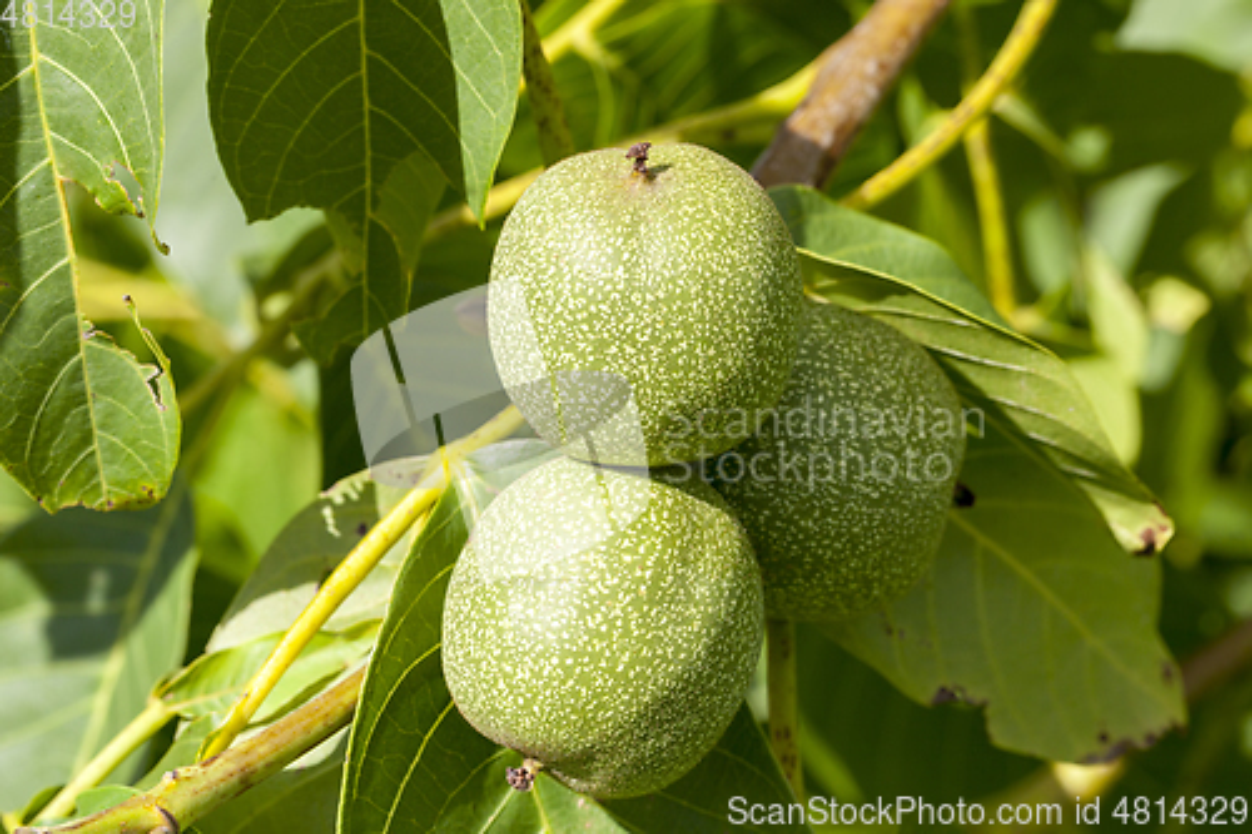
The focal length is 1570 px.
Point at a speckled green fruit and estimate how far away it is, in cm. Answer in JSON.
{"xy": [604, 624], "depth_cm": 20.2}
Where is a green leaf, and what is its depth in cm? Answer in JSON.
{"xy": [972, 354], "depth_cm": 24.6}
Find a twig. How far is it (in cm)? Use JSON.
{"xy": [354, 574], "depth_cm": 21.9}
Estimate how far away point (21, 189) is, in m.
0.22
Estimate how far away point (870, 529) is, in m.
0.23
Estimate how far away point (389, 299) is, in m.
0.24
